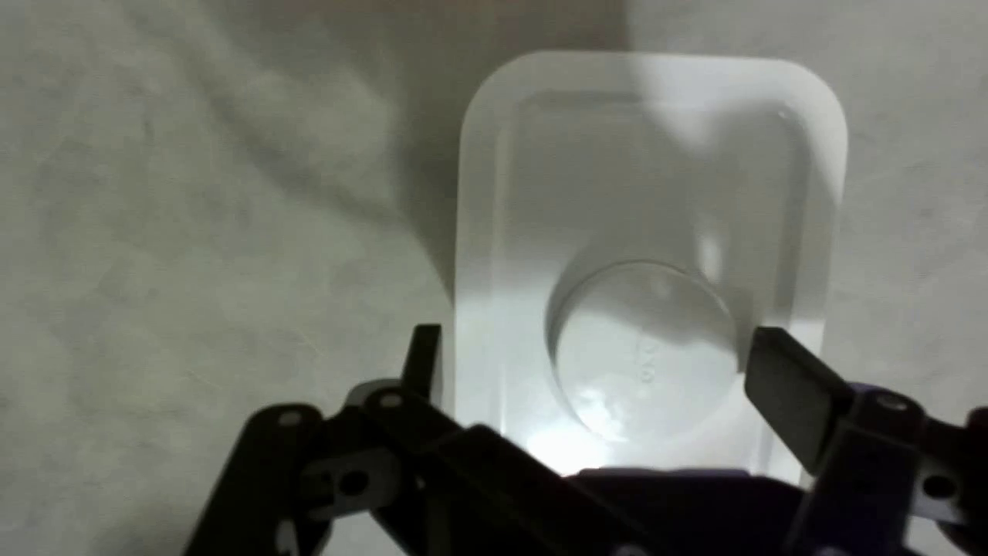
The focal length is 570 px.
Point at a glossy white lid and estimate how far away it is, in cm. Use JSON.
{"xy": [641, 209], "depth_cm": 15.8}
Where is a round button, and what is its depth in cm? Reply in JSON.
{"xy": [647, 351], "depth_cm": 16.2}
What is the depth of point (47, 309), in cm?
33.1
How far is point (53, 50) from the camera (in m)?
0.303
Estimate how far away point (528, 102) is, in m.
0.151
